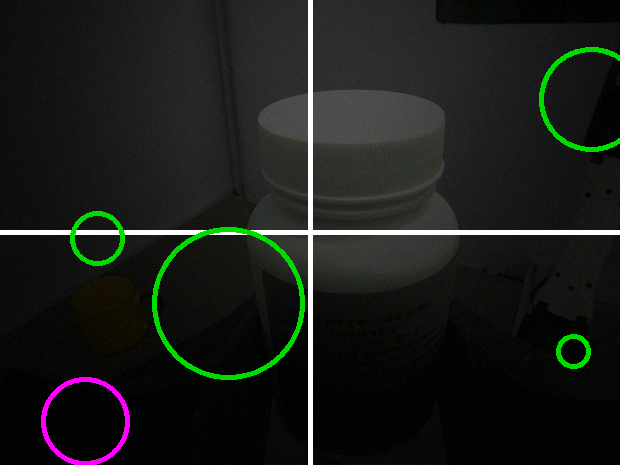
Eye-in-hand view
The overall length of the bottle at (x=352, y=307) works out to 9 cm.
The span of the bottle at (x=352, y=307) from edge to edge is 5 cm.
